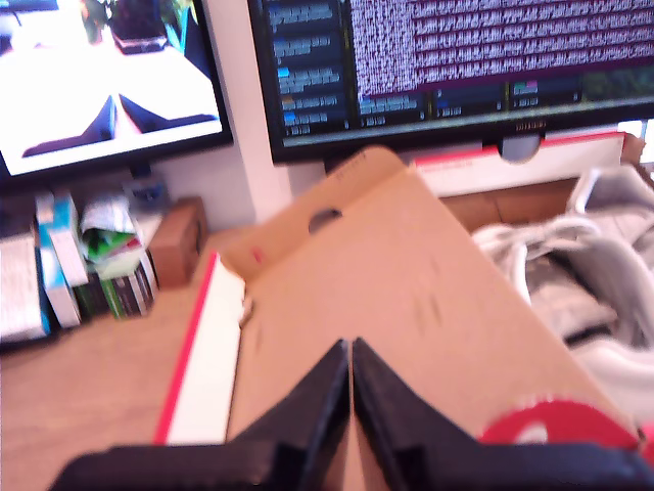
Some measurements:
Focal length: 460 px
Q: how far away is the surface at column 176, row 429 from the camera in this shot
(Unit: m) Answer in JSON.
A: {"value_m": 0.267}
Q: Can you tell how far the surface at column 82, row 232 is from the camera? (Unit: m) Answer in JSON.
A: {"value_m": 0.457}
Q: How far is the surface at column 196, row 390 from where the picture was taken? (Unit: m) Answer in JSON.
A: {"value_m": 0.302}
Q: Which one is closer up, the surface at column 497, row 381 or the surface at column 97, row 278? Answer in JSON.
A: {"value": "surface at column 497, row 381"}
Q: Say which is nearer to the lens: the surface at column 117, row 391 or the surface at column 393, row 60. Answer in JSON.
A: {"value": "surface at column 117, row 391"}
